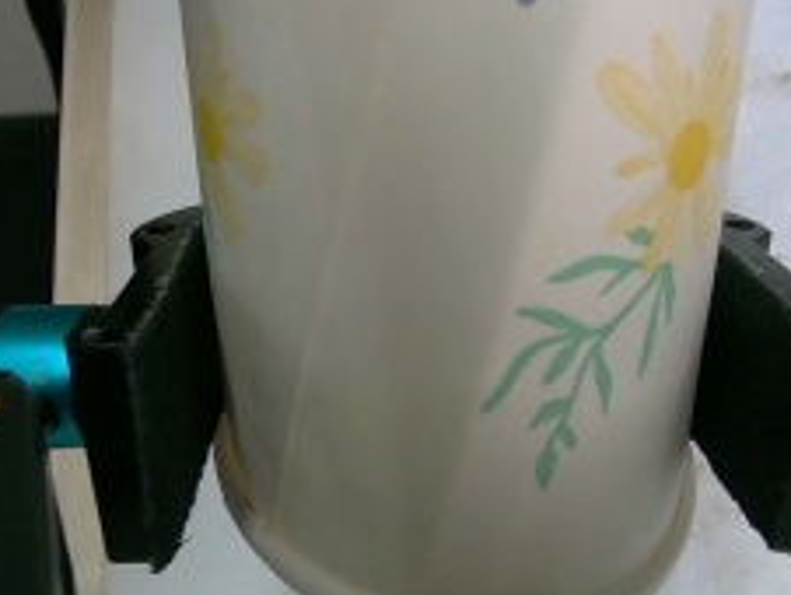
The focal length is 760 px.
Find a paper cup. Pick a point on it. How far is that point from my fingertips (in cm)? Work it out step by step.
Where the fingertips would meet: pixel (441, 344), depth ≈ 11.2 cm
Paper cup: pixel (467, 40), depth ≈ 6.2 cm
Ahead = object depth - fingertip depth = 6.2 - 11.2 = -5.0 cm
Right of the fingertips ≈ -0.2 cm
Down from the fingertips ≈ -2.8 cm
Total distance = sqrt(ahead^2 + right^2 + down^2) = sqrt((-5.0)^2 + (-0.2)^2 + (-2.8)^2) = 5.7 cm
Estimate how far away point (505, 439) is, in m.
0.077
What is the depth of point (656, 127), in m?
0.068
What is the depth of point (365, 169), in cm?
6.9
